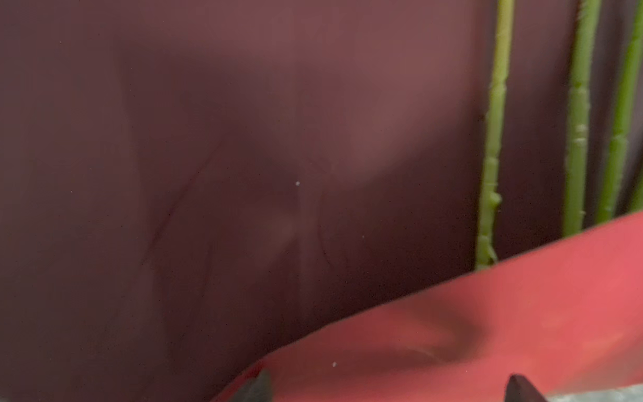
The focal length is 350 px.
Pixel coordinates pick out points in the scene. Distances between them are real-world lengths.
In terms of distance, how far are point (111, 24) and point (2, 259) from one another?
0.056 metres

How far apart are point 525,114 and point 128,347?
141 millimetres

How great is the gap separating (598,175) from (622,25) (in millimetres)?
56

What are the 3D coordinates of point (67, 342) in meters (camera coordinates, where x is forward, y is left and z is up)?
(0.099, 0.061, -0.032)

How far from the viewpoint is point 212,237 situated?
10.2cm

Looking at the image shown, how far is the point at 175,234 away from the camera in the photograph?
0.328 feet

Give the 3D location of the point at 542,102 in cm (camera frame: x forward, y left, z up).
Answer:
(11.9, -8.2, 3.4)

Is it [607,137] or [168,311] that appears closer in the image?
[168,311]

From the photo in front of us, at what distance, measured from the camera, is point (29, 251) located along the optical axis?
94 millimetres

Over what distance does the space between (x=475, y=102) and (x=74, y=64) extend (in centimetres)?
10.9

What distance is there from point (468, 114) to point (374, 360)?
82mm

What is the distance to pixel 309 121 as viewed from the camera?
102mm

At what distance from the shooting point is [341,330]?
0.110m

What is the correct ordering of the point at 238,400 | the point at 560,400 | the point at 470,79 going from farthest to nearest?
the point at 560,400 > the point at 470,79 > the point at 238,400

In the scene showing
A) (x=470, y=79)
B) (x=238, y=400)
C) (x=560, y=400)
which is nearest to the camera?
(x=238, y=400)

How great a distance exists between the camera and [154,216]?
9.8 cm

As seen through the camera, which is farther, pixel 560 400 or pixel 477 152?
pixel 560 400

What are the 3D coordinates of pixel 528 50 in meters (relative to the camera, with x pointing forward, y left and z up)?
(0.114, -0.073, 0.050)

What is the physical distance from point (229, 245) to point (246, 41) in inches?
2.02

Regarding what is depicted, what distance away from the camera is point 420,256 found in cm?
11.8

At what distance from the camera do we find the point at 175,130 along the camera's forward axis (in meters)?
0.096

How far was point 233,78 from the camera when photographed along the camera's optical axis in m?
0.097
